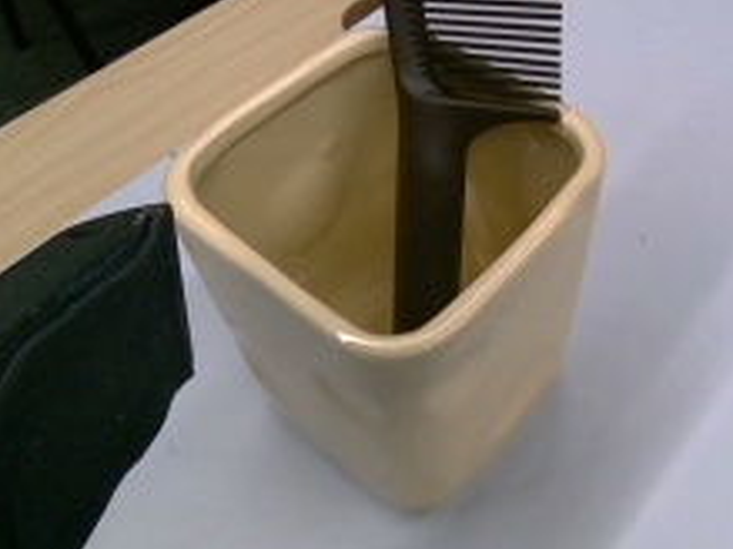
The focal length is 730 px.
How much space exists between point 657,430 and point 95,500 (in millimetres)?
199

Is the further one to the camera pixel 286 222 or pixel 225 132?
pixel 286 222

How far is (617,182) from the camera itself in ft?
0.964

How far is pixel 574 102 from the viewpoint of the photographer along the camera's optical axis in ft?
1.062

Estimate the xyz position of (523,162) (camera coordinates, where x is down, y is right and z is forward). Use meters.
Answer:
(-0.030, 0.042, 0.190)

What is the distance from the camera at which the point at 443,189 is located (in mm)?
190

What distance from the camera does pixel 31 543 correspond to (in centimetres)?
7.2

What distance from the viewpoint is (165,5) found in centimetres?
146.3

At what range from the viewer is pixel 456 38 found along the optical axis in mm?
178

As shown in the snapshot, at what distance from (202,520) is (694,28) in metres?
0.314

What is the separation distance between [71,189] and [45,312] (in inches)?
11.82

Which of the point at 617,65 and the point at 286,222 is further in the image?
the point at 617,65

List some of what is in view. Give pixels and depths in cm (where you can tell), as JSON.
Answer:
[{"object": "cream square cup", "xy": [413, 413], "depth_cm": 16.0}, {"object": "dark brown comb", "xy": [470, 28]}]

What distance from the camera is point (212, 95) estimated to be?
14.93 inches

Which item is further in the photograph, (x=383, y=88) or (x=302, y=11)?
(x=302, y=11)

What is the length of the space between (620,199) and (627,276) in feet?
0.127

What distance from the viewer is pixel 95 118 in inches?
14.97

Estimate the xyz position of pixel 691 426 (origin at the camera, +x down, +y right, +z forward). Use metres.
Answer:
(0.051, 0.108, 0.233)
